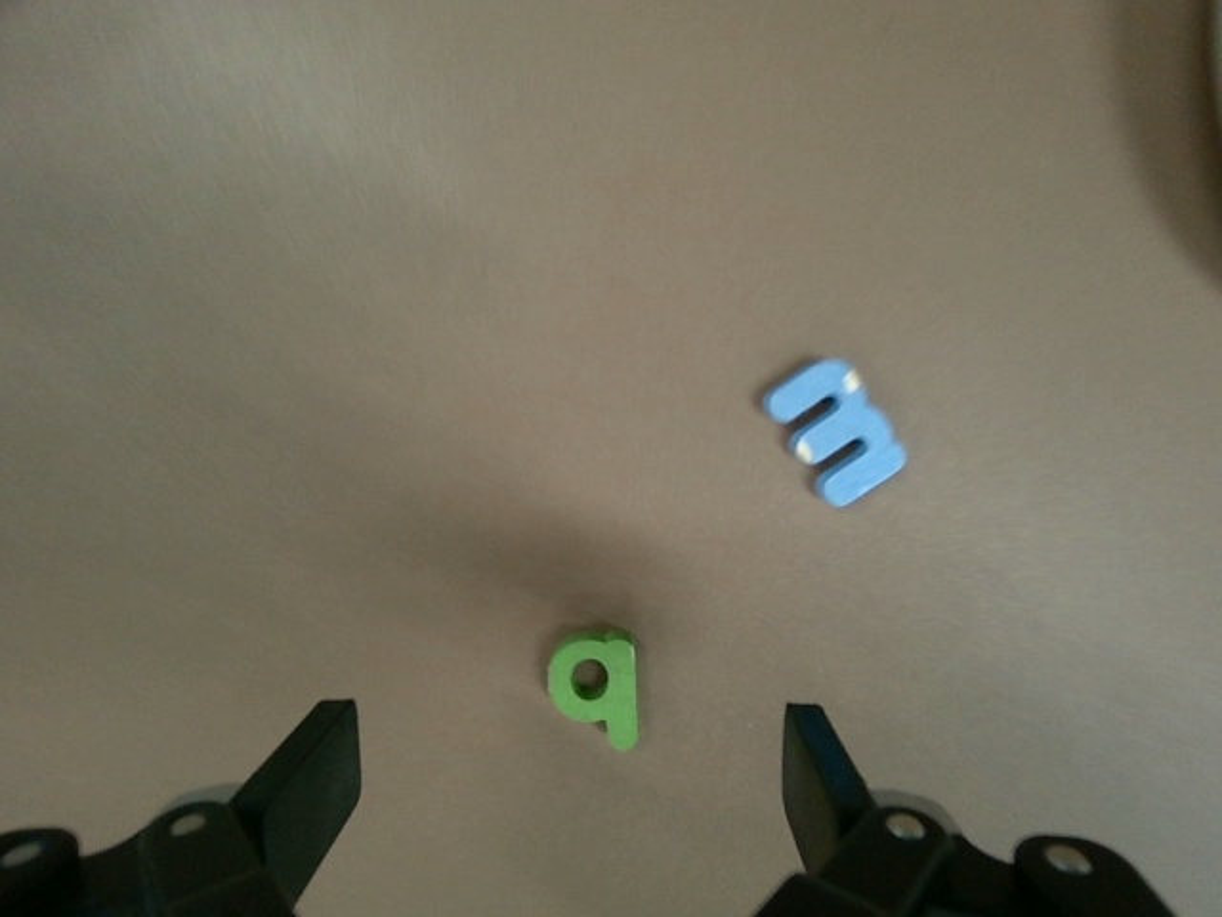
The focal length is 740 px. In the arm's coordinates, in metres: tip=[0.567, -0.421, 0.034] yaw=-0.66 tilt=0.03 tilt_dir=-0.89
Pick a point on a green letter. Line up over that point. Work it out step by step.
Green letter: at (608, 705)
Spot straight below the gripper: (575, 684)
Gap right in the picture ~ 0.009 m
Gap up in the picture ~ -0.006 m
Picture right, in the arm's axes = (cos(yaw), sin(yaw)) = (cos(-0.66), sin(-0.66)) = (0.790, -0.613)
Picture up, in the arm's axes = (-sin(yaw), cos(yaw)) = (0.613, 0.790)
Move = gap right * picture right + gap up * picture up = 0.009 * (0.790, -0.613) + (-0.006) * (0.613, 0.790) = (0.003, -0.010) m
Target = tip + move = (0.567, -0.421) + (0.003, -0.010) = (0.570, -0.431) m
Distance to move = sqrt(0.003**2 + (-0.010)**2) = 0.010 m
Already lined up (within 0.02 m)? 0.010 < 0.02, so yes
